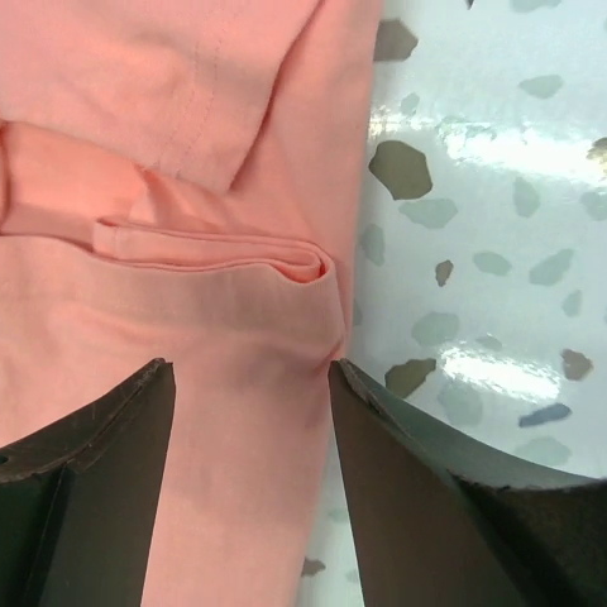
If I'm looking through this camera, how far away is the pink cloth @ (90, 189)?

About 180 millimetres from the camera.

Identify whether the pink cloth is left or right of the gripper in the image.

It's left for the pink cloth.

